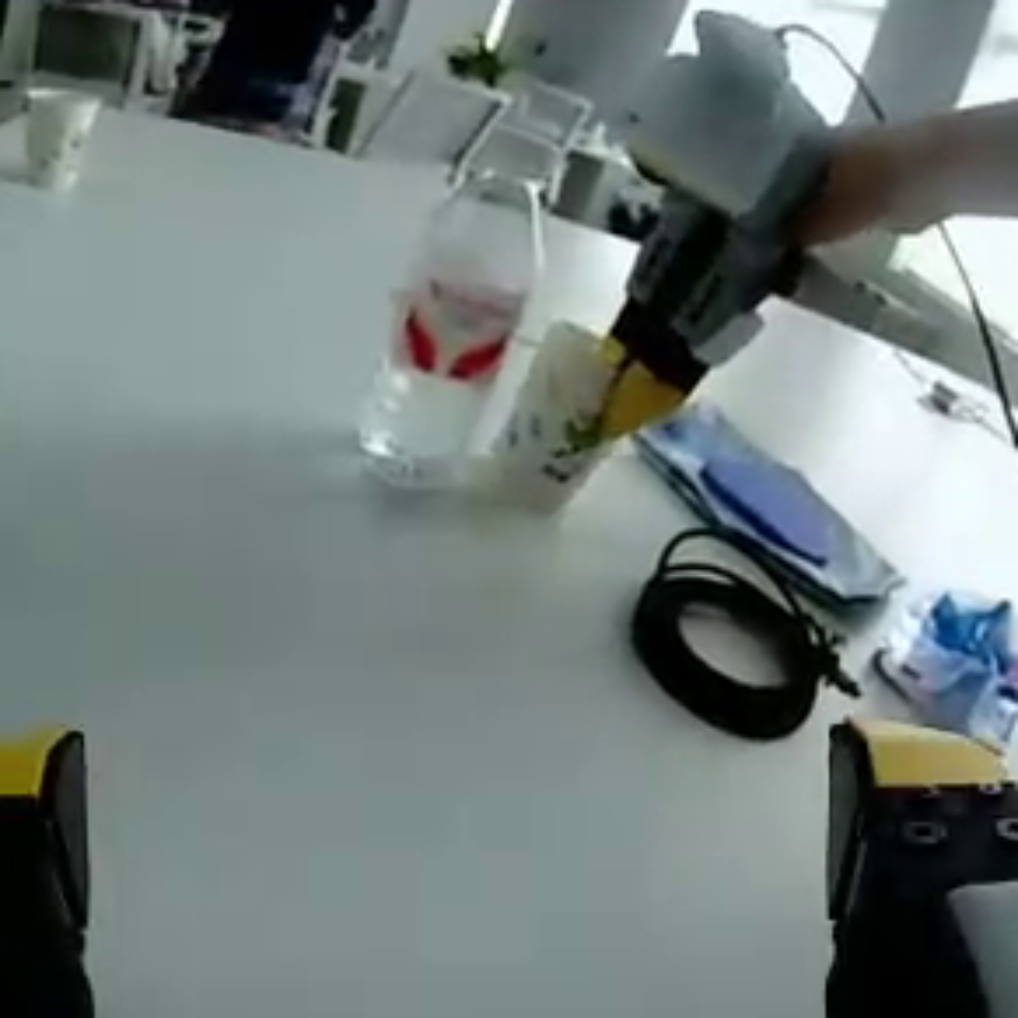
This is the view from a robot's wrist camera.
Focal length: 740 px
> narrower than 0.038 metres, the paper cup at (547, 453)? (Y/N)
N
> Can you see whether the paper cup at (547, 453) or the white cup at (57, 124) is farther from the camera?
the white cup
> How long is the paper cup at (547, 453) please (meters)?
0.09 metres
